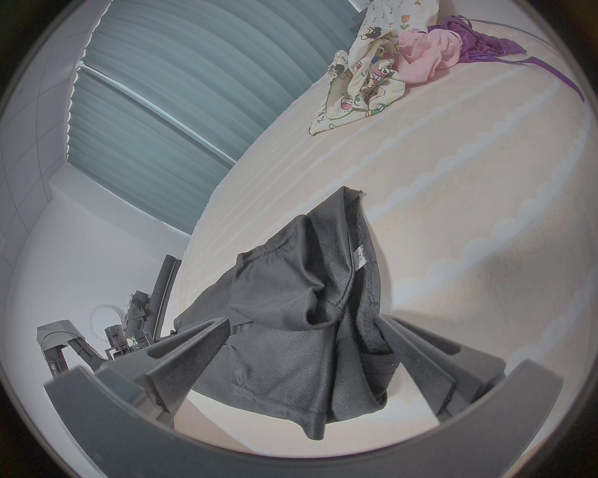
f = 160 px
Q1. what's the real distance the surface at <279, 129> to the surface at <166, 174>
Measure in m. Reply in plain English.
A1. Straight-line distance, the surface at <279, 129> to the surface at <166, 174>: 1.691 m.

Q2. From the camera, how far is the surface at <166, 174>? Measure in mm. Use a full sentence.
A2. Measured from the camera, the surface at <166, 174> is 1477 mm away.

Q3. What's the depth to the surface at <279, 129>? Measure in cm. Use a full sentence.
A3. The surface at <279, 129> lies at roughly 65.8 cm from the camera.

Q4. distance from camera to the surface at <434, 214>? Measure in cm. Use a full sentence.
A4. The distance from the camera to the surface at <434, 214> is 10.4 cm.

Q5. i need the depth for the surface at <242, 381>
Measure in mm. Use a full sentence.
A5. The estimated depth of the surface at <242, 381> from the camera is 129 mm.

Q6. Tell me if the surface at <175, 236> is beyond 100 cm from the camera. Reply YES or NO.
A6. YES.

